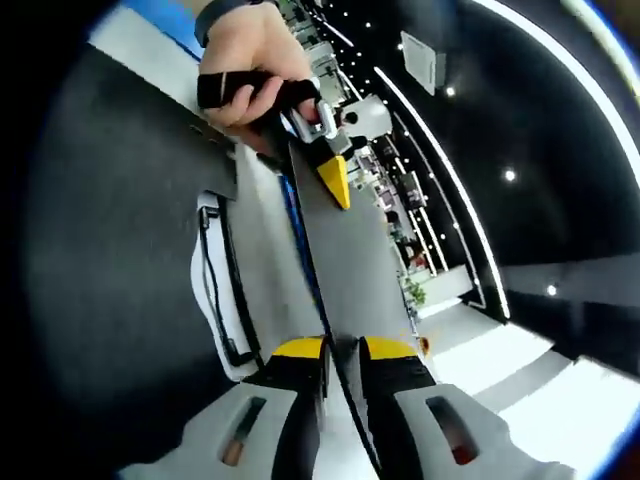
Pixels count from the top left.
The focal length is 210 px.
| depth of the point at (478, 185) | 3.31m |
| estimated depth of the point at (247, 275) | 0.14m |
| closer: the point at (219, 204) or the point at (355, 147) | The point at (219, 204) |
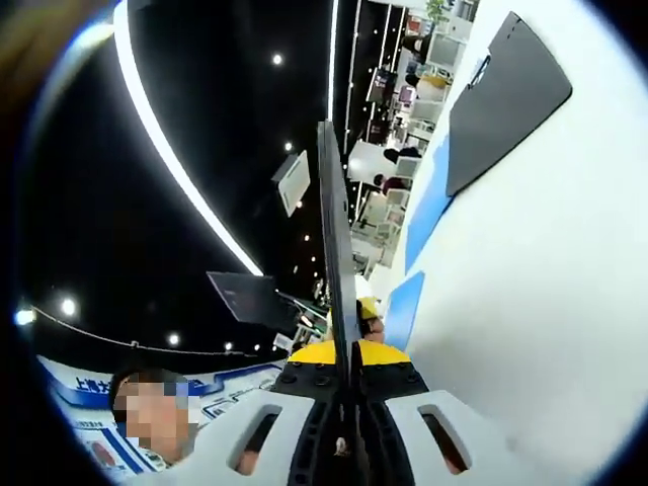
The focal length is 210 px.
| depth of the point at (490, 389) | 0.12m |
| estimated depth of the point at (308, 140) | 4.23m |
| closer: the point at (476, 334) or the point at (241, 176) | The point at (476, 334) |
